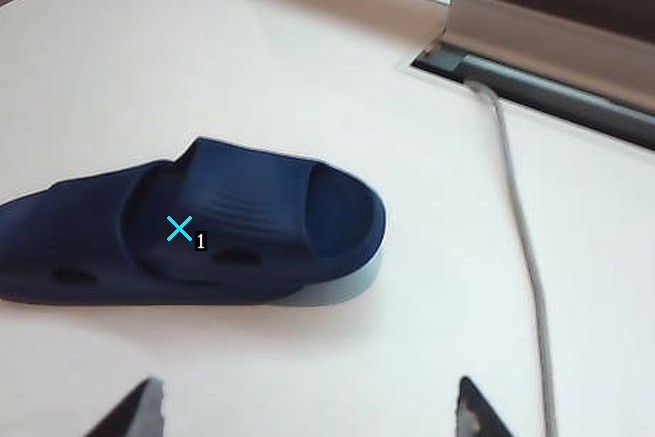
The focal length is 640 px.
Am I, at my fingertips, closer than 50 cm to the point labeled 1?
yep
